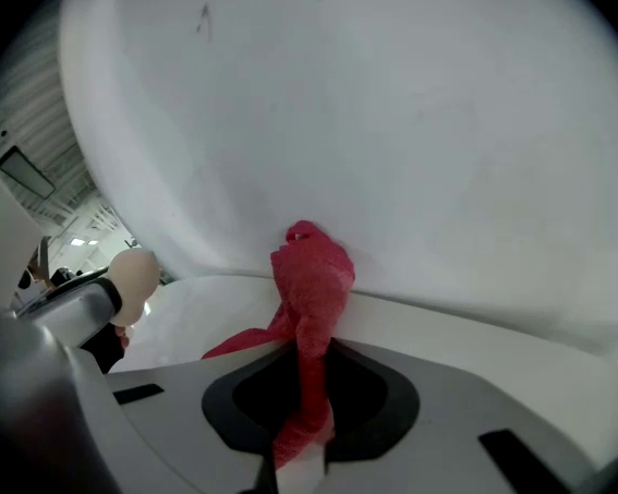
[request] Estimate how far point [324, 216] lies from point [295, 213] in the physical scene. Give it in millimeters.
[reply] 18 millimeters.
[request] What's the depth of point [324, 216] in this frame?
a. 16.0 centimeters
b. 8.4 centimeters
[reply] b
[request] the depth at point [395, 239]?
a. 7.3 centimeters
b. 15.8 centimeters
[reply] a
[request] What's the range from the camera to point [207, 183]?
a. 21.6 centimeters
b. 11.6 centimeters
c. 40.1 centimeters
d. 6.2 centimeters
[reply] b
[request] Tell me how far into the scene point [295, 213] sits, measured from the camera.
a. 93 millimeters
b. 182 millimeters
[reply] a
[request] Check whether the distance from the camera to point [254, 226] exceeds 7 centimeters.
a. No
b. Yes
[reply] b
